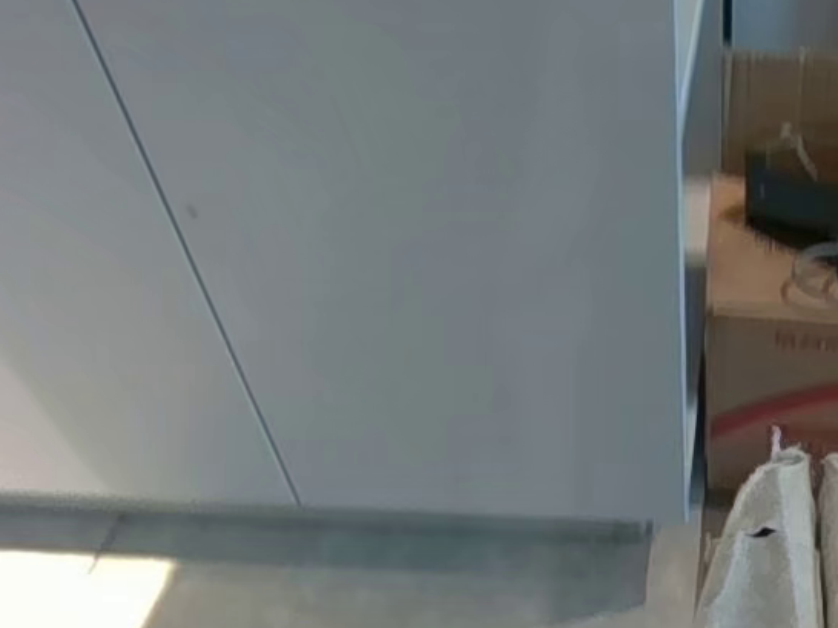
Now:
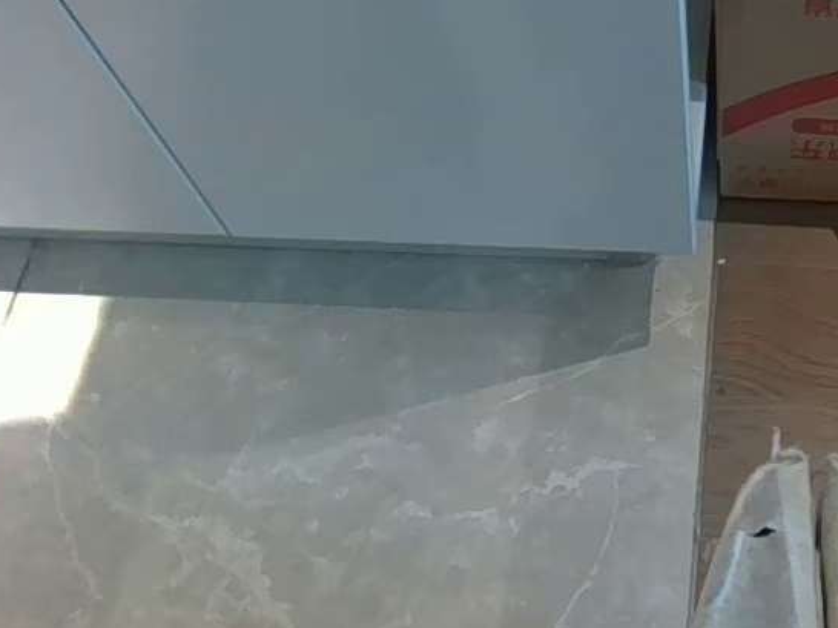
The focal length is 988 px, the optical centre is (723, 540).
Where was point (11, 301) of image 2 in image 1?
[93, 564]
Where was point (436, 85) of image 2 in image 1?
[492, 383]
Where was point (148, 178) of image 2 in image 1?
[245, 455]
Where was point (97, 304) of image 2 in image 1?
[167, 567]
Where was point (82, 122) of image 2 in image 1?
[205, 409]
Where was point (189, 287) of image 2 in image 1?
[250, 554]
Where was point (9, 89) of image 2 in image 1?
[156, 384]
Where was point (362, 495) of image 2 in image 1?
out of view
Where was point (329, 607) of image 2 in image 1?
out of view
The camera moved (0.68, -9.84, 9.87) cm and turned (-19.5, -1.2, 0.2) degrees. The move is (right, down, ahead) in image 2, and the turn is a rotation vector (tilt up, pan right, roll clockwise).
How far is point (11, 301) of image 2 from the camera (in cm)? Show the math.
Same point in image 1: (93, 564)
Lens distortion: too large to triangulate
Estimated depth ≈ 84.9 cm
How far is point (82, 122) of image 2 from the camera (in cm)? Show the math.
Same point in image 1: (205, 409)
Lens distortion: too large to triangulate
Estimated depth ≈ 63.4 cm
